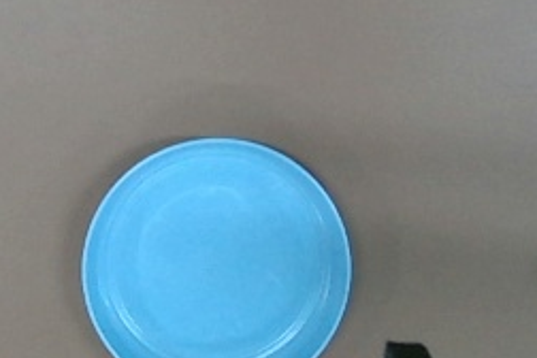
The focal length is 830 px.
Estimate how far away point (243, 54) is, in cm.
63.3
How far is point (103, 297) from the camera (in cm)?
62.1
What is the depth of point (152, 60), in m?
0.631
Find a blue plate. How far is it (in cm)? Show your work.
Pixel: (214, 271)
Opposite edges: (82, 270), (352, 270)
Apparent size = 352 - 82 = 270 px
True size ≈ 20.1 cm
Depth = focal length × true size / apparent size = 830 × 20.1 / 270 = 61.8 cm
